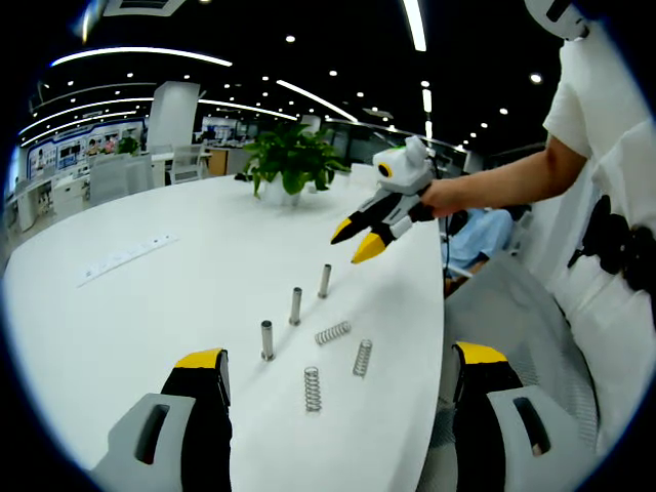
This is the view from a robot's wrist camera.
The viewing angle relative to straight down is 64 deg.
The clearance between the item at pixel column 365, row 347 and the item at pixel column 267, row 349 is 96 mm.
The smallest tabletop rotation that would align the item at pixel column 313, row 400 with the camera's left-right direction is 84 deg.
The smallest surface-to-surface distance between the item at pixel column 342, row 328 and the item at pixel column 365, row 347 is 29 mm.
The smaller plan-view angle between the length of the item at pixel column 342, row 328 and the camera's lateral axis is 35 deg.
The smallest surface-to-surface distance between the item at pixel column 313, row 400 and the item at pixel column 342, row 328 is 40 mm.
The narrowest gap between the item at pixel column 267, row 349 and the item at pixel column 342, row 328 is 62 mm.
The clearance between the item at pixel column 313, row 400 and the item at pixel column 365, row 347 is 42 mm.
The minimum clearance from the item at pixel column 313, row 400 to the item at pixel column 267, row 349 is 39 mm.
